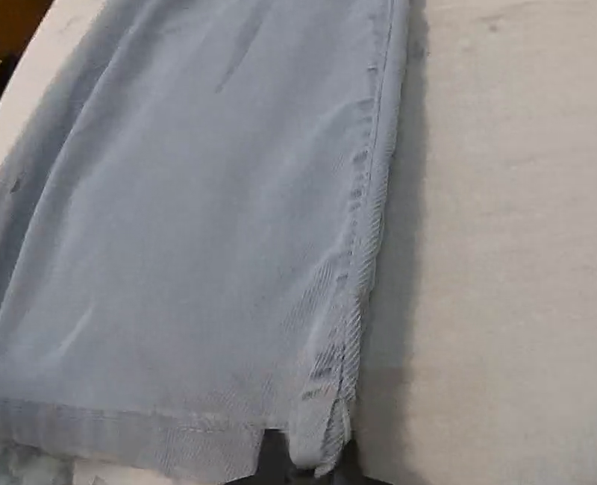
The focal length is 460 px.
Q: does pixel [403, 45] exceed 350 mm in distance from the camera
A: no
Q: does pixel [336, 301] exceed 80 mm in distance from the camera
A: yes
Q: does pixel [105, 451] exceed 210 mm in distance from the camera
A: no
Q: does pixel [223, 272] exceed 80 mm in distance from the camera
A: yes
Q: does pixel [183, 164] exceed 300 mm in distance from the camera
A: no
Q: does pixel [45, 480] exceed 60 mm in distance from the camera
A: yes
